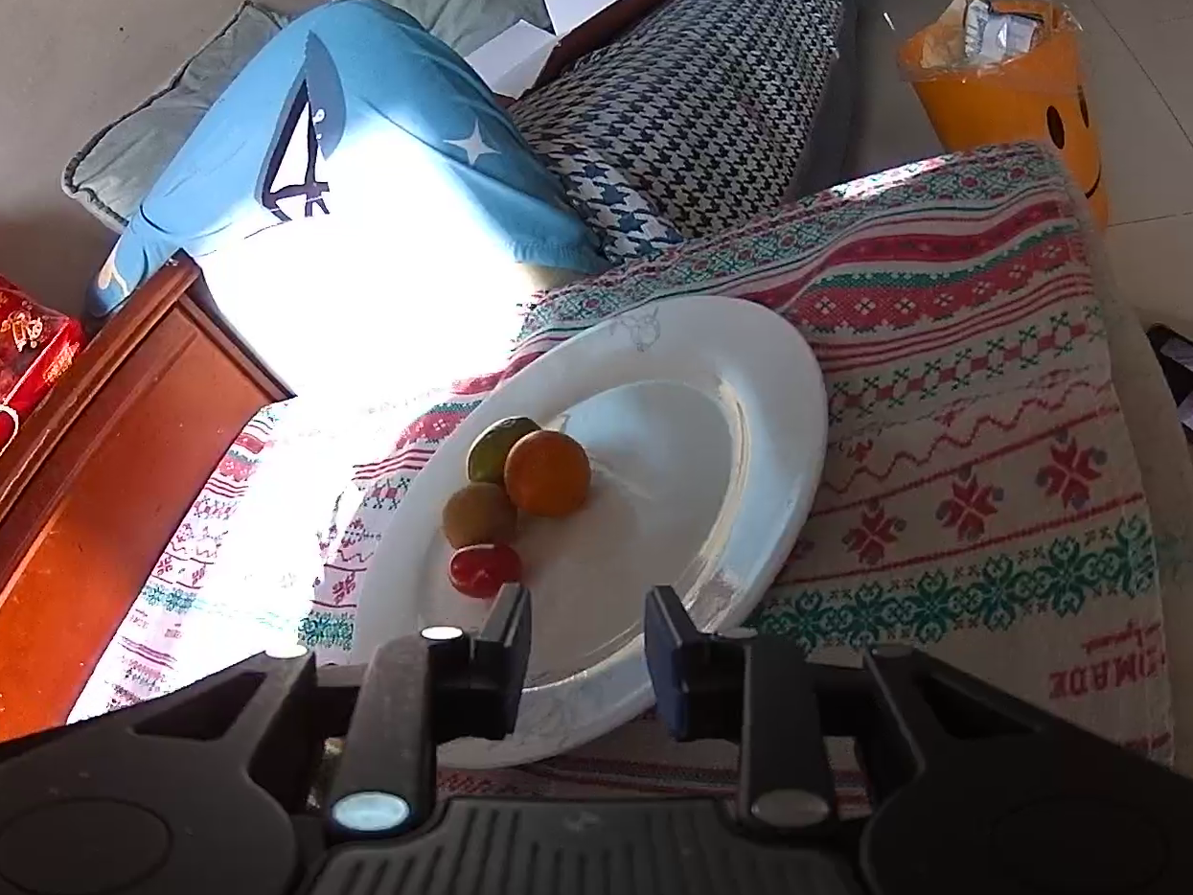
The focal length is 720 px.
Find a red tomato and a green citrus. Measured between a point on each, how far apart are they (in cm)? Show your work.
Red tomato: pixel (482, 567), depth ~ 24.2 cm
Green citrus: pixel (493, 445), depth ~ 28.0 cm
Gap across the image ~ 4.2 cm
Depth gap = 28.0 - 24.2 = 3.8 cm
Distance = sqrt(gap across the image**2 + depth gap**2) = sqrt(4.2**2 + 3.8**2) = 5.7 cm
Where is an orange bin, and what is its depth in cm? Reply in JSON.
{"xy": [1011, 86], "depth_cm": 48.6}
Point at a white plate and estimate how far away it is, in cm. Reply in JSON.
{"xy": [744, 482], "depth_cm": 21.1}
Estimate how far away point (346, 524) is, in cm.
37.2
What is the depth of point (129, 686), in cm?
38.8
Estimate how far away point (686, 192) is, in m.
0.546
